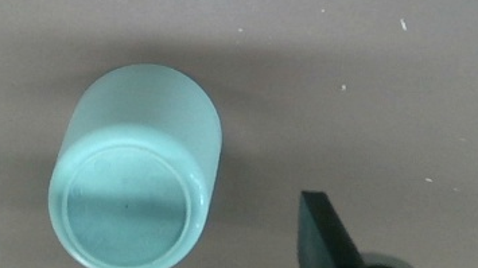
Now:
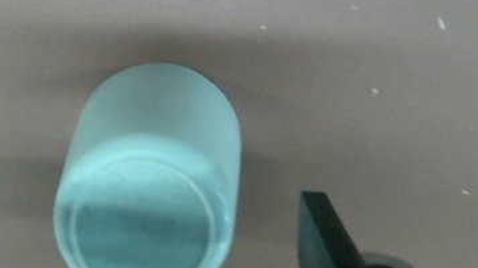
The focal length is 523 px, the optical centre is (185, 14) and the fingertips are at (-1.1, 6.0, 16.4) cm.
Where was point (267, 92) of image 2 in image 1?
[246, 91]
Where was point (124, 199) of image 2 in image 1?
[110, 181]
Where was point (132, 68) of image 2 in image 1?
[120, 68]
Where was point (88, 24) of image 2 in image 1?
[79, 29]
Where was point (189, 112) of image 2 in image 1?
[170, 105]
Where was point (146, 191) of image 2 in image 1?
[129, 175]
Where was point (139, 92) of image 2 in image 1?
[125, 88]
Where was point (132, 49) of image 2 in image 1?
[120, 51]
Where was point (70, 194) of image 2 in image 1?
[62, 180]
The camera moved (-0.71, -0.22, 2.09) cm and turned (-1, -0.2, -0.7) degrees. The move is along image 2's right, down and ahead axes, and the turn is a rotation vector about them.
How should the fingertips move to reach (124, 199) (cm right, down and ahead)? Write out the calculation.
Match in image 1: (110, 181)
Lens distortion: small
Corrected for the turn = (110, 181) rotated by (1, 0.2, 0.7) degrees = (110, 170)
Shift in y = 170 - 199 = -29 px
Pixels from centre = 170 - 14 = 156 px
Depth = (focal length * move down - pixels from centre * move ahead) / shift = (523 * (-0.22) - 156 * 2.09) / (-29) = (-115.06 - 326.04) / (-29) = -441.1 / (-29) = 15.2 cm
Right of the camera = (x - centre x) * depth / focal length = (124 - 185) * 15.2 / 523 = -1.8 cm
Down from the camera = (y - centre y) * depth / focal length = (199 - 14) * 15.2 / 523 = 5.4 cm
Offset = (right, down, depth) - fingertips = (-1.8, 5.4, 15.2) - (-1.1, 6.0, 16.4) = (-0.7, -0.6, -1.2) cm
Between the fingers? yes
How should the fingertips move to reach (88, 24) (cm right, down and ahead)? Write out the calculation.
Match in image 1: (79, 29)
Lens distortion: small
Corrected for the turn = (79, 29) rotated by (1, 0.2, 0.7) degrees = (81, 19)
Shift in x = 81 - 88 = -7 px, too small to triangulate
Estimated depth ~ 23.8 cm
Right of the camera = (x - centre x) * depth / focal length = (88 - 185) * 23.8 / 523 = -4.4 cm
Down from the camera = (y - centre y) * depth / focal length = (24 - 14) * 23.8 / 523 = 0.5 cm
Offset = (right, down, depth) - fingertips = (-4.4, 0.5, 23.8) - (-1.1, 6.0, 16.4) = (-3.3, -5.5, 7.4) cm
Between the fingers? no
